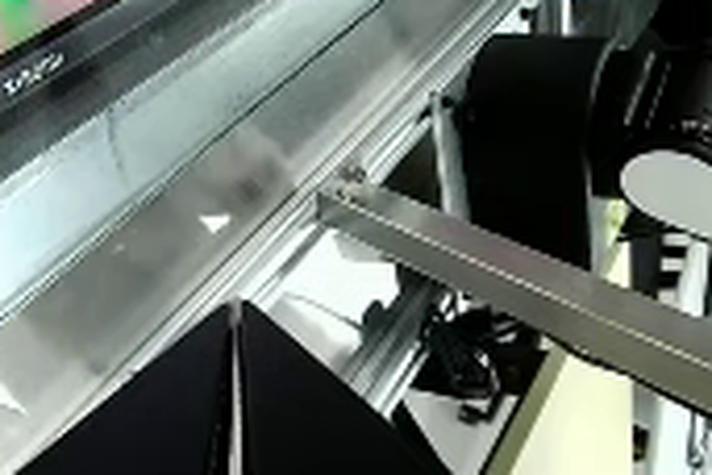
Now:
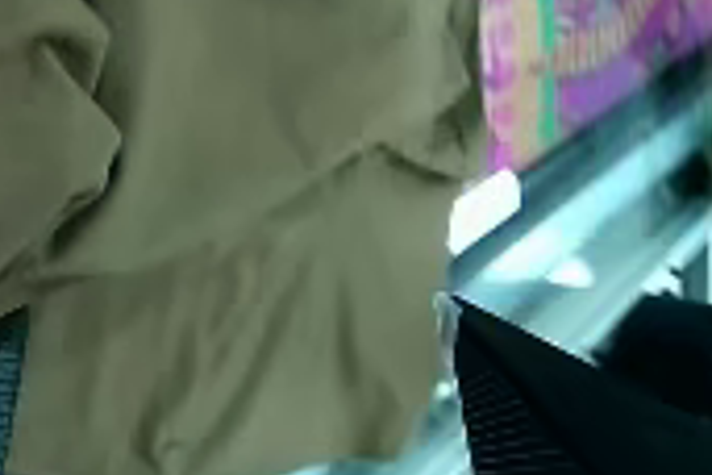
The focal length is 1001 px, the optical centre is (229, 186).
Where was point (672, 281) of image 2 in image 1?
[521, 22]
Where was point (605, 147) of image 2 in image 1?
out of view
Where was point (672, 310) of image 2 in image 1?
[528, 43]
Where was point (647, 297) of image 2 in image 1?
[496, 37]
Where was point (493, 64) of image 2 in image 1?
out of view
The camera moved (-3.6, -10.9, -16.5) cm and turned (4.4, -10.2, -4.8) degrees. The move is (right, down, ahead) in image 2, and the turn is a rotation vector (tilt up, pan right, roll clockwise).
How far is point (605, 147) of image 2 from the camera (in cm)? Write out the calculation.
Same point in image 1: out of view, so can't triangulate
Depth ≈ 70.5 cm
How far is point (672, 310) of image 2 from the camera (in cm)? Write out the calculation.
Same point in image 1: (528, 43)
Lens distortion: small
With the camera's turn undone = (528, 43) rotated by (-4.4, 10.2, 4.8) degrees = (741, 148)
Disparity in y = 148 − 310 = -162 px
Pixels from centre = 148 − 186 = -38 px
Depth = (focal length × move down − pixels from centre × move ahead) ÷ disparity = (1001 × (-10.9) − (-38) × (-16.5)) ÷ (-162) = (-10910.9 − 627) ÷ (-162) = -11537.9 ÷ (-162) = 71.2 cm
